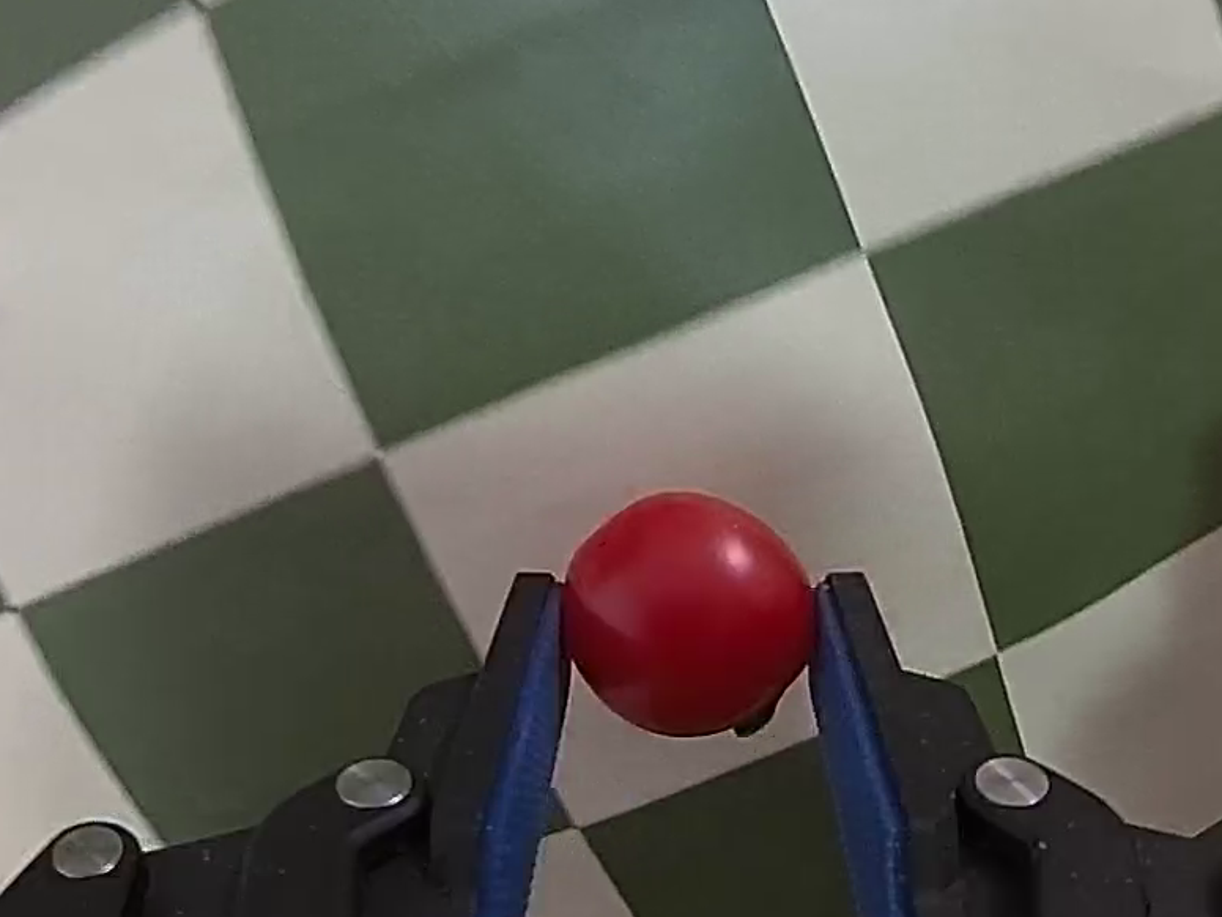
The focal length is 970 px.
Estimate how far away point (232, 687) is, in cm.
14.9
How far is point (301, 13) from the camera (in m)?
0.134
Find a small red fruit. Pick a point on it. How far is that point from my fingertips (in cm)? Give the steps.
Where the fingertips would meet: pixel (680, 598), depth ≈ 13.1 cm
Small red fruit: pixel (687, 608), depth ≈ 11.3 cm
Ahead = object depth − fingertip depth = 11.3 − 13.1 = -1.8 cm
Right of the fingertips ≈ 0.1 cm
Down from the fingertips ≈ -0.3 cm
Distance = √(ahead² + right² + down²) = √((-1.8)² + 0.1² + (-0.3)²) = 1.8 cm
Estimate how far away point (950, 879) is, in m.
0.063
